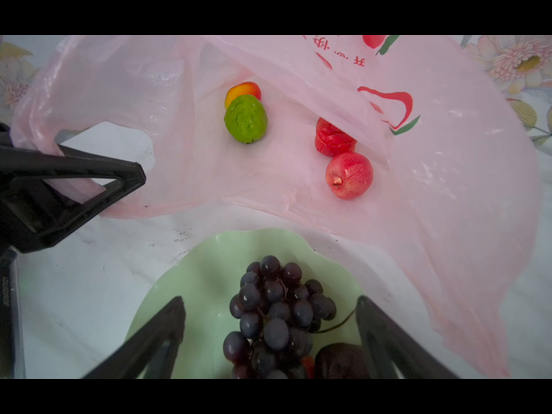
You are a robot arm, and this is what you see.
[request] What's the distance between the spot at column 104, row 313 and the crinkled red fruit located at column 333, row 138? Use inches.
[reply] 15 inches
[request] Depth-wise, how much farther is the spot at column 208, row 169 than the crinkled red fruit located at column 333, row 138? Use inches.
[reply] 2 inches
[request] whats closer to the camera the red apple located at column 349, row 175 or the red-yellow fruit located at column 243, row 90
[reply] the red apple
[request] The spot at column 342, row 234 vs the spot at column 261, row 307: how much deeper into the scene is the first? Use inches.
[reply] 4 inches
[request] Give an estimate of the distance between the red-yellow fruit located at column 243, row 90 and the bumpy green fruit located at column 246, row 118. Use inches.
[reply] 3 inches
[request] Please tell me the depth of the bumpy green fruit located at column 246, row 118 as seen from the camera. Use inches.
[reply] 12 inches
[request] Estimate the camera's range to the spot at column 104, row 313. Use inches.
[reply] 9 inches
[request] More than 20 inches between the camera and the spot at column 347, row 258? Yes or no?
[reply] no
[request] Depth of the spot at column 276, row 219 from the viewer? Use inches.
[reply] 11 inches
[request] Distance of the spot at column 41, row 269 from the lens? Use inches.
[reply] 11 inches
